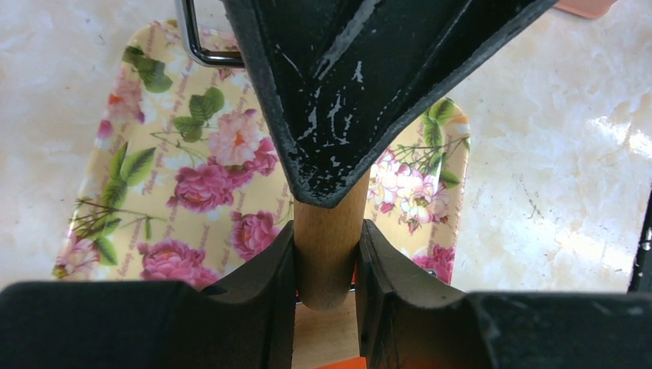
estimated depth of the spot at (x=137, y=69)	18.9 centimeters
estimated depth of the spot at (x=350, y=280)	12.3 centimeters
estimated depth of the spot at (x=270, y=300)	6.6 centimeters
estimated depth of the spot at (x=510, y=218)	23.3 centimeters
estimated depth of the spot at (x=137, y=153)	19.1 centimeters
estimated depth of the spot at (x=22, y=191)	18.1 centimeters
